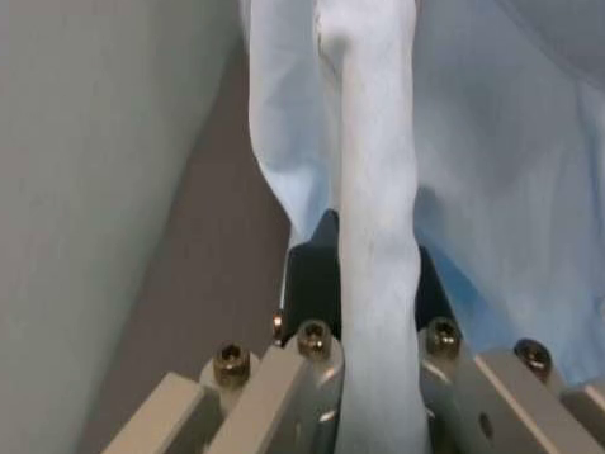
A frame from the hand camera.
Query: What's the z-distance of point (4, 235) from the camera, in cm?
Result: 47.2 cm
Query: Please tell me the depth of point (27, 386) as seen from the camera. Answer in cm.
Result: 49.9 cm
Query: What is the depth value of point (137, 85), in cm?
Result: 63.9 cm
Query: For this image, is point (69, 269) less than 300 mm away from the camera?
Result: Nope
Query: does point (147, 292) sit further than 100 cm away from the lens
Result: Nope
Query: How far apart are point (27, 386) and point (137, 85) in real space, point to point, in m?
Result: 0.349 m
